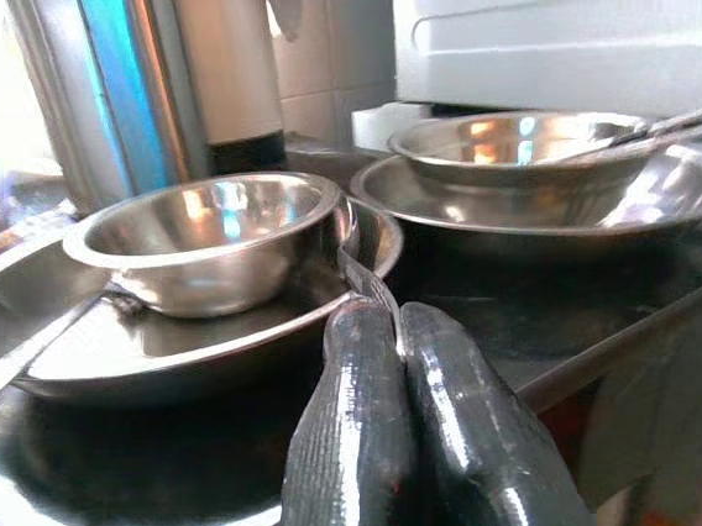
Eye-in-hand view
For my lab report, what is the width of the bowl at pixel 231,229? (Unit: inches) -> 3.6 inches
